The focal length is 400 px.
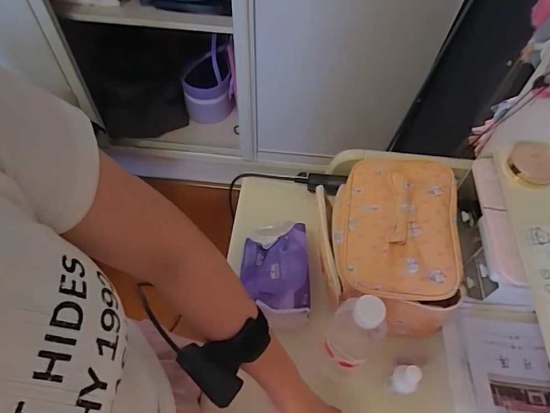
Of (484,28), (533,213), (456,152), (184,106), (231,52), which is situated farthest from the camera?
(184,106)

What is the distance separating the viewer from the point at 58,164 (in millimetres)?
258

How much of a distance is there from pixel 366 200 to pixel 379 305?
19.1 cm

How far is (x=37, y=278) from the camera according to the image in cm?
21.4

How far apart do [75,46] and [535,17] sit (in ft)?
4.881

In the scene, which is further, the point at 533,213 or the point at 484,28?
the point at 484,28

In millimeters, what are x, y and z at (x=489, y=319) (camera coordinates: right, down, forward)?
(324, 171, 600)

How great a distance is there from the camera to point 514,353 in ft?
1.855

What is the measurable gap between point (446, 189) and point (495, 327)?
22.3 cm

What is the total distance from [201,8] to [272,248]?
905mm

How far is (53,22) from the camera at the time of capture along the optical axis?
1.136 meters

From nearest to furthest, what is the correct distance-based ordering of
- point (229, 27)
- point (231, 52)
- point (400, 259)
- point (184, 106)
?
point (400, 259) < point (229, 27) < point (231, 52) < point (184, 106)

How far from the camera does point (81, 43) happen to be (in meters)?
1.481

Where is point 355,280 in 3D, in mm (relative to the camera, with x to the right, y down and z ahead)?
(105, 96, 516)

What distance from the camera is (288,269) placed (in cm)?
62.1

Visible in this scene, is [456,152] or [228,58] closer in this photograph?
[456,152]

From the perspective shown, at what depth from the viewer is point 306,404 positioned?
1.466 ft

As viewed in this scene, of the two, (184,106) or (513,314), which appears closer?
(513,314)

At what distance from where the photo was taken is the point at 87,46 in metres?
1.490

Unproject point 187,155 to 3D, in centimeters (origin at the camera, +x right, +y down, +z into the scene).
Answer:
(-35.5, -20.7, 160.9)

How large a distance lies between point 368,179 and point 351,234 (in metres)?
0.094

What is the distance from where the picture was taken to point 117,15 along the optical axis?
128.0 centimetres

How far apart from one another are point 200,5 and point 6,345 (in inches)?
49.02
